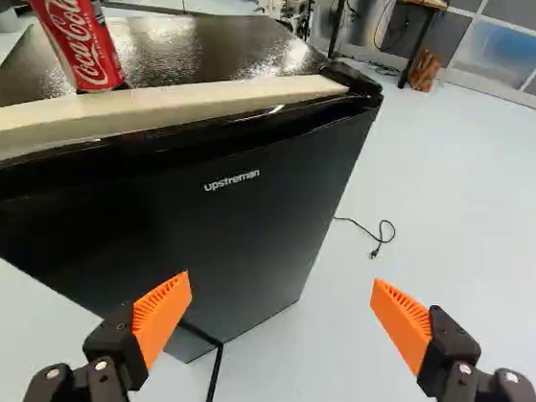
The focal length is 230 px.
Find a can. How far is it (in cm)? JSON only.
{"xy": [81, 38], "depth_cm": 21.5}
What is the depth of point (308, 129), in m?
0.297
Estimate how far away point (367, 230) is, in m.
1.250
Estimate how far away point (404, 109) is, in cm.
219.9
